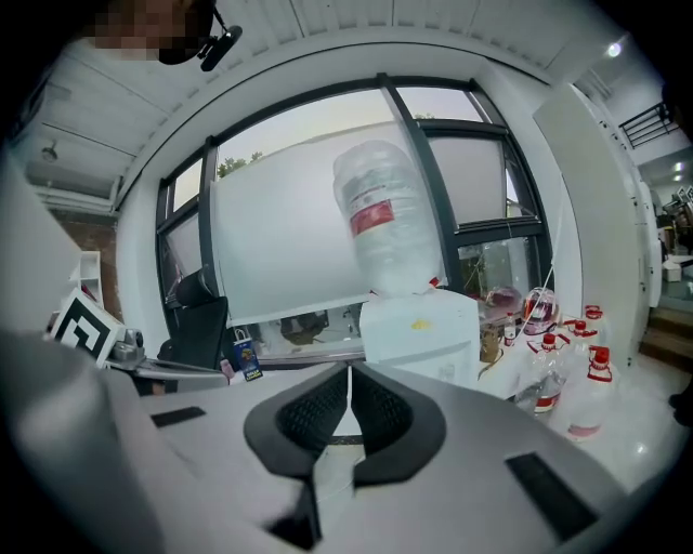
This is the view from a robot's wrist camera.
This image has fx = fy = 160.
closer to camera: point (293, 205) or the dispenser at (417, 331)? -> Closer: the dispenser at (417, 331)
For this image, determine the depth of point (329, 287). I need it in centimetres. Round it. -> Roughly 105 centimetres from the viewpoint.
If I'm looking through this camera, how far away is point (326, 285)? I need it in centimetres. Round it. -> 105 centimetres.
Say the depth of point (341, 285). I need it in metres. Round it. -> Around 1.04 metres.
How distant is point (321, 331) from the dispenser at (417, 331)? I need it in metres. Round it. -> Just about 0.90 metres.
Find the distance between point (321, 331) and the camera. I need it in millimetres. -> Depth: 1138 millimetres.
